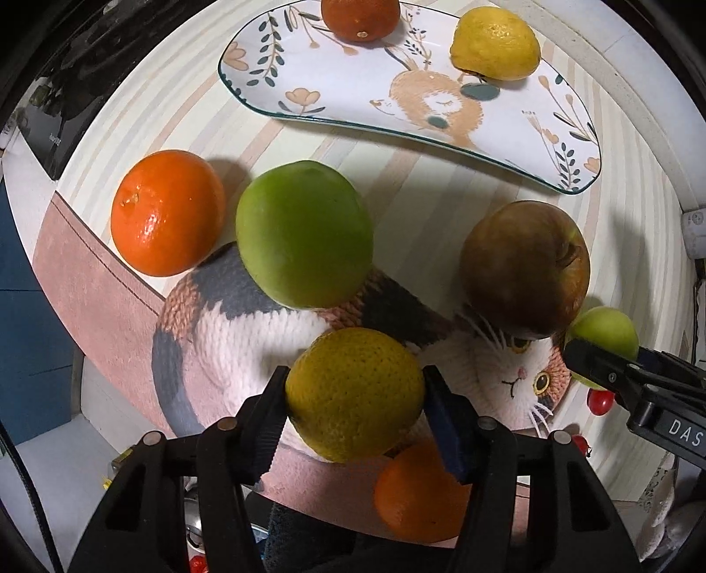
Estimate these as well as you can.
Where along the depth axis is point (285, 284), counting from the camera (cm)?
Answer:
9.1 cm.
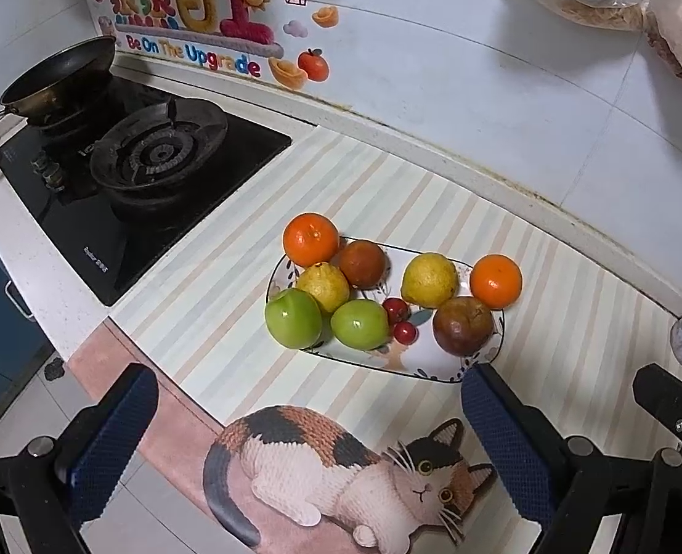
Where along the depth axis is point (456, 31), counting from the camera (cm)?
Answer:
38.6 cm.
